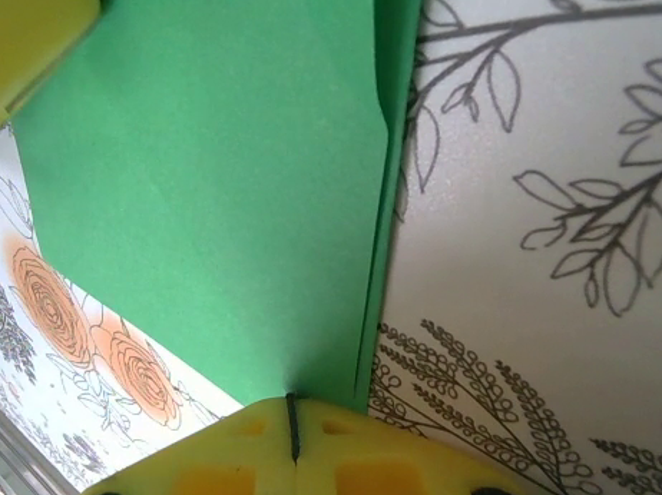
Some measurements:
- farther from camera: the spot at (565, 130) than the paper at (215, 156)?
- nope
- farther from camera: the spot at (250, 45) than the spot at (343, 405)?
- nope
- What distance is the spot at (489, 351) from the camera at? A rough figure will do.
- 7 centimetres
